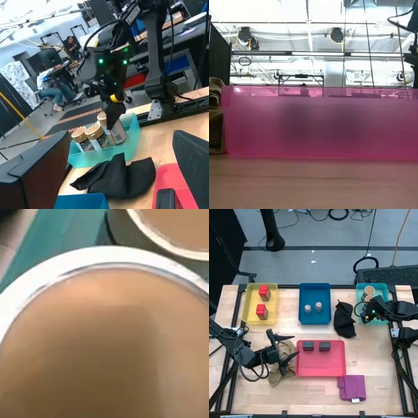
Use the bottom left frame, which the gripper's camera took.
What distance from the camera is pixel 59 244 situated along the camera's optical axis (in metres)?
0.237

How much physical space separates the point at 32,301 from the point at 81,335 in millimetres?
11

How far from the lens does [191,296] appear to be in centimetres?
7.5

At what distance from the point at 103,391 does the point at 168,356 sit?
0.013 meters

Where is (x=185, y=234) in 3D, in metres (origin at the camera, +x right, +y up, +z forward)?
(0.026, 0.025, 0.126)

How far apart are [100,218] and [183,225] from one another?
0.126 m

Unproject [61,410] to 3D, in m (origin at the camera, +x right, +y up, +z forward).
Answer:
(-0.008, -0.017, 0.069)

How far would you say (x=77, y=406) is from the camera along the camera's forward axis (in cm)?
7.0

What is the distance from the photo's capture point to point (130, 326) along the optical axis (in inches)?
2.86

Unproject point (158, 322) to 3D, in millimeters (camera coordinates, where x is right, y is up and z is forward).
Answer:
(10, -2, 73)

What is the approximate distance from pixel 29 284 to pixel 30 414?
24mm

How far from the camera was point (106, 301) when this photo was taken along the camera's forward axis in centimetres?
7.3

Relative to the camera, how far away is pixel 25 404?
0.069 m

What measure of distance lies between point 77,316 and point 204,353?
0.024 metres

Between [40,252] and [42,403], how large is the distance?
0.576 ft

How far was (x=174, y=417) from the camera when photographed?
7.1cm

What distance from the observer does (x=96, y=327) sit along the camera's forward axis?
0.072 meters

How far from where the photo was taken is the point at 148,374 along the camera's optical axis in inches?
2.81
